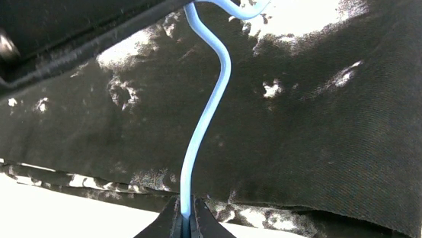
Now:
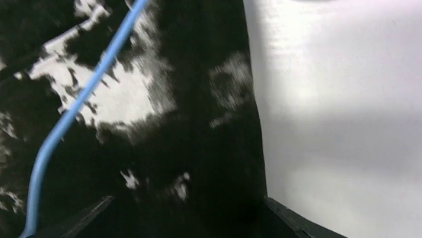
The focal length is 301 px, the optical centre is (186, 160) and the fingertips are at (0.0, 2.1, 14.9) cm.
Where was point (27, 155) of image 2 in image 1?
[170, 55]
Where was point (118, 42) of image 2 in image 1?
out of view
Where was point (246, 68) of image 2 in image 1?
out of view
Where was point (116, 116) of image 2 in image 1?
[288, 28]
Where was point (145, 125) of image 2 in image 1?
[318, 34]
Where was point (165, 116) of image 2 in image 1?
[349, 21]
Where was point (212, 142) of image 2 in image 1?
[402, 29]
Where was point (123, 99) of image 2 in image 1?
[304, 11]
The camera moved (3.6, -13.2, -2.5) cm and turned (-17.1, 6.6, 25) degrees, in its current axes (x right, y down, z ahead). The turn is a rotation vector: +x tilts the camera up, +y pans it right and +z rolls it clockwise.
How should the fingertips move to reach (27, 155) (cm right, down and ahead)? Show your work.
Match in image 1: (170, 55)
Lens distortion: small
With the camera's turn undone = (170, 55) rotated by (17.1, -6.6, -25) degrees = (57, -33)
Shift in y = -33 - 155 = -188 px
Pixels from centre = -33 - 160 = -193 px
Depth = (focal length · move down - pixels from centre · move ahead) / shift = (301 · (-13.2) - (-193) · (-2.5)) / (-188) = (-3973.2 - 482.5) / (-188) = -4455.7 / (-188) = 23.7 cm
Right of the camera ≈ -12.7 cm
Down from the camera ≈ -0.4 cm
Offset = (right, down, depth) - fingertips = (-12.7, -0.4, 23.7) - (0.0, 2.1, 14.9) = (-12.7, -2.5, 8.8) cm
Between the fingers? no
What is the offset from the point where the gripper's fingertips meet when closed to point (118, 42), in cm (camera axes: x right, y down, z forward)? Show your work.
Match in image 1: out of view, so can't triangulate
Estimated depth ≈ 16.7 cm
Right of the camera = (x - centre x) · depth / focal length = (118 - 186) · 16.7 / 301 = -3.8 cm
Down from the camera = (y - centre y) · depth / focal length = (42 - 160) · 16.7 / 301 = -6.5 cm
Offset = (right, down, depth) - fingertips = (-3.8, -6.5, 16.7) - (0.0, 2.1, 14.9) = (-3.8, -8.6, 1.8) cm
Between the fingers? no
